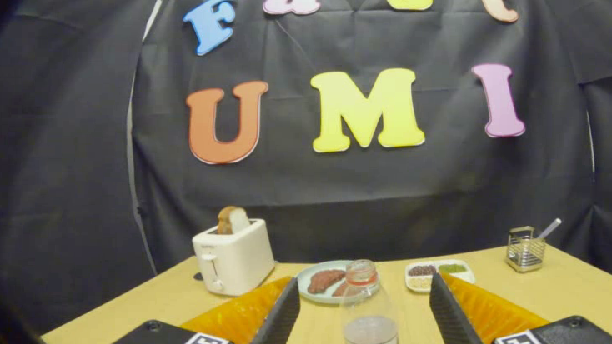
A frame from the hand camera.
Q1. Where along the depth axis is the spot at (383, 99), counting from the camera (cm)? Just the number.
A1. 80.1

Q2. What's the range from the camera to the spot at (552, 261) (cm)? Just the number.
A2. 42.3

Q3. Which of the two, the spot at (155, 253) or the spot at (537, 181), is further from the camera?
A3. spot at (155, 253)

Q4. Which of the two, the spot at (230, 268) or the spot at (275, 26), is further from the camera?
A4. spot at (275, 26)

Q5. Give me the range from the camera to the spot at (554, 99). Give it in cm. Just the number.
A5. 62.0

